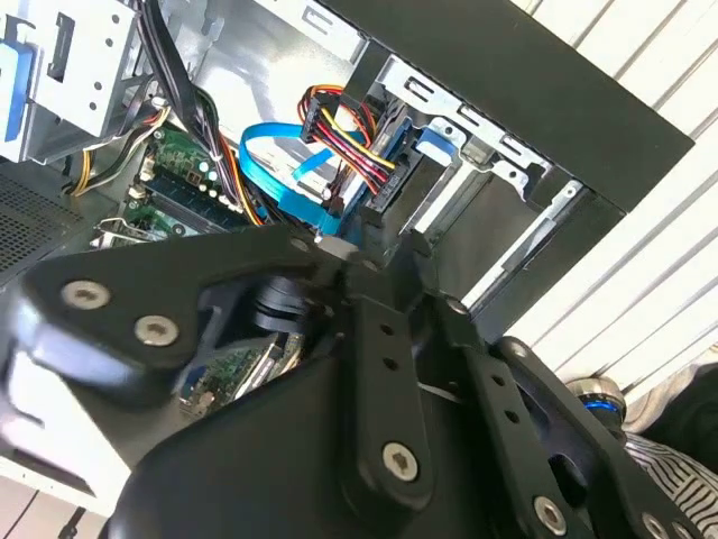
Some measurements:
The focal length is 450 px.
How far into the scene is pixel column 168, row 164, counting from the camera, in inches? Around 14.5 inches
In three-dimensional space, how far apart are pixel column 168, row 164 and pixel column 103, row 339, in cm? Around 33.8 centimeters
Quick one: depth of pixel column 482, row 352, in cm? Around 11.4 centimeters
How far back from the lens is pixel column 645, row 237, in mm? Around 374 millimeters
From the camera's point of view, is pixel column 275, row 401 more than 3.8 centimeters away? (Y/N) Y
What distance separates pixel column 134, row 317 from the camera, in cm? Around 7.2 centimeters
